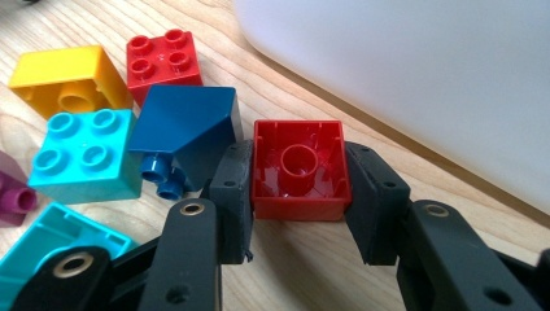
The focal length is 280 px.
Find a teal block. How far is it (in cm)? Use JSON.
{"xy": [84, 166], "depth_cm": 10.0}
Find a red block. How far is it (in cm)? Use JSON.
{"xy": [295, 149], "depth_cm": 9.0}
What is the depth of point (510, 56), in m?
0.071
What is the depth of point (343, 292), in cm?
9.5
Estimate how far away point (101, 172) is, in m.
0.099
